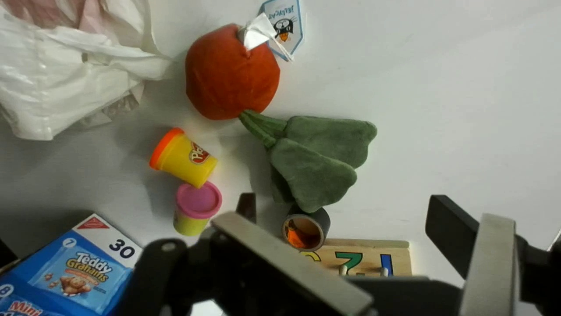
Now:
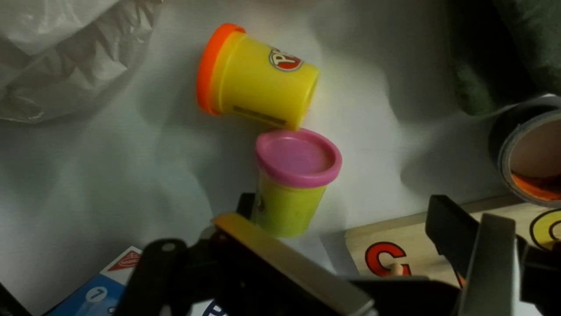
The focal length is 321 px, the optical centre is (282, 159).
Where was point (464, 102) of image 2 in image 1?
[273, 197]
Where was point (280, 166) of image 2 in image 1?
[186, 205]
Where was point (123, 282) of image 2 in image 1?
[88, 238]
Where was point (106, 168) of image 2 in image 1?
[84, 163]
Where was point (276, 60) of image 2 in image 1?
[192, 157]
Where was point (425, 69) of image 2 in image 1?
[266, 173]
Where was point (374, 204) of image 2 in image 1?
hidden
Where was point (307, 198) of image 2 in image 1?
[198, 222]
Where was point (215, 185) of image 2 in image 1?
[155, 193]
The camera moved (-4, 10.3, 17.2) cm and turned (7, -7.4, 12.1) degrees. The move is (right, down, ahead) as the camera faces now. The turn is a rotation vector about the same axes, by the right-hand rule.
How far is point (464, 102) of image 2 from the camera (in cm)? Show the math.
In image 1: (273, 197)
Lens distortion: small
Corrected for the turn = (273, 197) rotated by (-7, 7.4, -12.1) degrees = (327, 234)
Parallax in x = 327 - 464 = -137 px
Pixels from centre = 327 - 282 = 45 px
Depth = (focal length * move right - pixels from centre * move ahead) / parallax = (321 * (-4) - 45 * 17.2) / (-137) = (-1284 - 774) / (-137) = -2058 / (-137) = 15.0 cm
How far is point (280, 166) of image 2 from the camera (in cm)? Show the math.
In image 1: (186, 205)
Lens distortion: small
Corrected for the turn = (186, 205) rotated by (-7, 7.4, -12.1) degrees = (243, 259)
Parallax in y = 259 - 166 = 93 px
Pixels from centre = 259 - 159 = 100 px
Depth = (focal length * move down - pixels from centre * move ahead) / parallax = (321 * 10.3 - 100 * 17.2) / 93 = (3306.3 - 1720) / 93 = 1586.3 / 93 = 17.1 cm
